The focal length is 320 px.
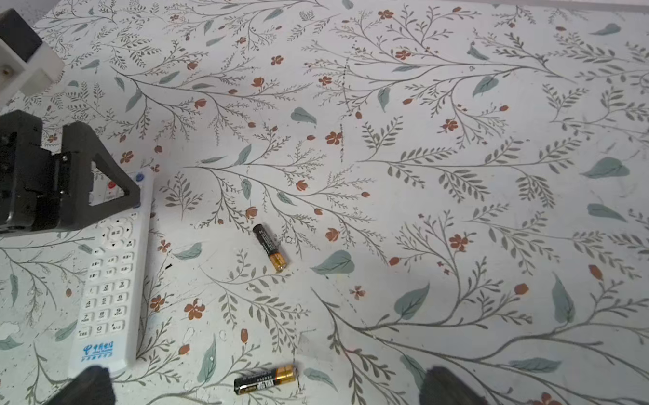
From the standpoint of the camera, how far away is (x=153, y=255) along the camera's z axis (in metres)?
0.28

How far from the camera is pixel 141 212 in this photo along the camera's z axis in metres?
0.28

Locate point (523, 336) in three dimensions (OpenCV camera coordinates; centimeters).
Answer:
(12.9, 8.3, 24.2)

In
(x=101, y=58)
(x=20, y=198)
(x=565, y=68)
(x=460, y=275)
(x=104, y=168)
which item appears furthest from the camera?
(x=101, y=58)

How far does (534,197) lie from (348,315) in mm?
175

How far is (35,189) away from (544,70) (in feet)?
1.45

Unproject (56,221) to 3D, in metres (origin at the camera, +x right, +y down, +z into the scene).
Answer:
(-0.175, 0.012, 0.184)

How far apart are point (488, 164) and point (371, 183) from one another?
99 millimetres

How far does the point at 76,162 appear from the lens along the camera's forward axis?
0.19 m

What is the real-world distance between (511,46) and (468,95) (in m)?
0.08

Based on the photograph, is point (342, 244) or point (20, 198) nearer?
point (20, 198)

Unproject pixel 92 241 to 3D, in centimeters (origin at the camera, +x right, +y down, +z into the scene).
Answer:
(-23.2, 3.7, 28.8)

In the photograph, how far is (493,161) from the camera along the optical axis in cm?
31.0

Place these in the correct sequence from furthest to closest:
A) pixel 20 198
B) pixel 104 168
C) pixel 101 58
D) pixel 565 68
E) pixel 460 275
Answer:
pixel 101 58 → pixel 565 68 → pixel 460 275 → pixel 104 168 → pixel 20 198

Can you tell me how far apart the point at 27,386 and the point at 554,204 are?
0.44 metres

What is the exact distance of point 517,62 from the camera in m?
0.37

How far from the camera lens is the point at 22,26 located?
193 millimetres

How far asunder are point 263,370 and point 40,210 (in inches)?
7.19

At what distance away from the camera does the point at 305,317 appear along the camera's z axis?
250mm

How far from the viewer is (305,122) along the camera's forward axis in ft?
1.14

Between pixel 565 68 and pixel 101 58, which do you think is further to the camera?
pixel 101 58

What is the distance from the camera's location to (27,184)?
0.525ft

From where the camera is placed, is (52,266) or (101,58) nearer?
(52,266)
